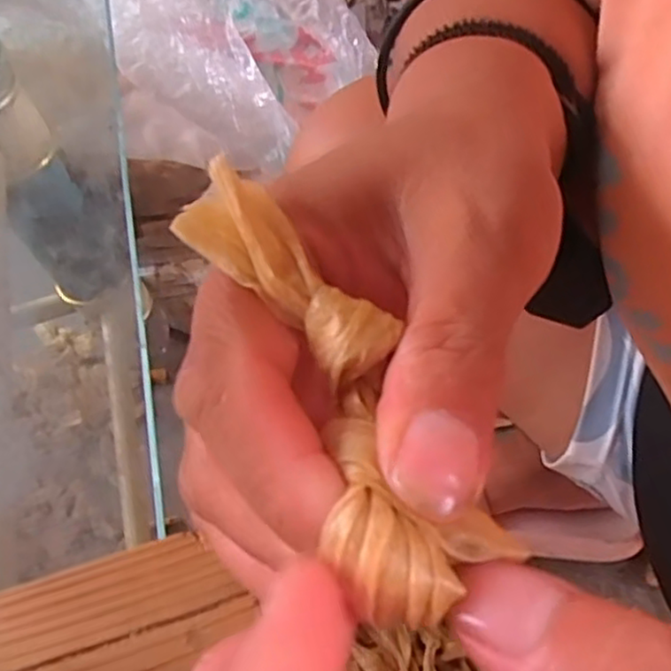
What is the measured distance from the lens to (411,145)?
0.149 meters

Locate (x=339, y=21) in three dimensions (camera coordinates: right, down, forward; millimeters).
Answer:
(3, -243, 525)

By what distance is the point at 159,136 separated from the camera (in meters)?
0.588

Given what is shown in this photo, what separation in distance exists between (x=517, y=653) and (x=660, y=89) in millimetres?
182

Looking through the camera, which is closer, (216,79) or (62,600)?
(62,600)

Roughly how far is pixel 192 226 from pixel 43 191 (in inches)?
20.41

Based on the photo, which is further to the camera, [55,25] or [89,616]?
[55,25]

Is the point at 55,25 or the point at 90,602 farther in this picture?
the point at 55,25

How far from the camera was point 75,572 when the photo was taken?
0.202 meters

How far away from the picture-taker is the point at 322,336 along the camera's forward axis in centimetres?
12.1

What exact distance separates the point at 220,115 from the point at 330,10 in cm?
12.1

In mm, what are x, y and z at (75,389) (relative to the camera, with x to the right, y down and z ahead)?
(-294, 62, 767)

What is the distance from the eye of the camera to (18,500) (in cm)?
25.4

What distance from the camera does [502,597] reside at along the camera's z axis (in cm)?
9.9

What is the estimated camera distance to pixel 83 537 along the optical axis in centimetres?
24.3

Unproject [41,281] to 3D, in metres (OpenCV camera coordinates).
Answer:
(-0.302, -0.056, 0.696)

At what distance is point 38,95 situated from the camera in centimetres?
56.9

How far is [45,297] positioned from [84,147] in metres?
0.183

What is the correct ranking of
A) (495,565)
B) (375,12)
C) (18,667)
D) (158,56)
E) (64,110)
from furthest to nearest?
(375,12)
(64,110)
(158,56)
(18,667)
(495,565)

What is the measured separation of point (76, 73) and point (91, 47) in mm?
30

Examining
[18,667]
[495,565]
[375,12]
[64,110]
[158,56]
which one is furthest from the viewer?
[375,12]

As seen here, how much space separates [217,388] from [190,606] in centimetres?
11.2

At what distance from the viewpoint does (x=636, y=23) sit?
0.230 metres
